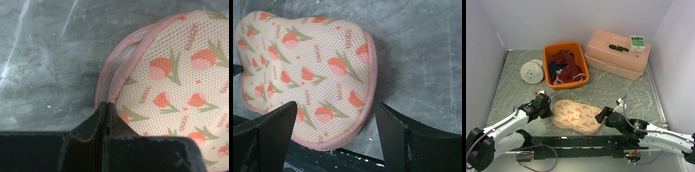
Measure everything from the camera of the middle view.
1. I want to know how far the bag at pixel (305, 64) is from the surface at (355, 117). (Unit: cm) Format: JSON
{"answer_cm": 9.2}
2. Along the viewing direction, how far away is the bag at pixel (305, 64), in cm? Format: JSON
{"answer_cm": 19.9}
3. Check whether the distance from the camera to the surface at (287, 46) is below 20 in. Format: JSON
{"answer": true}
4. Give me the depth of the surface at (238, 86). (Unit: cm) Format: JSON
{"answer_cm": 40.1}
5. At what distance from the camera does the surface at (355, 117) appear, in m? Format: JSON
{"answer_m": 0.174}
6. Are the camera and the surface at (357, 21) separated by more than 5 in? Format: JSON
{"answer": true}
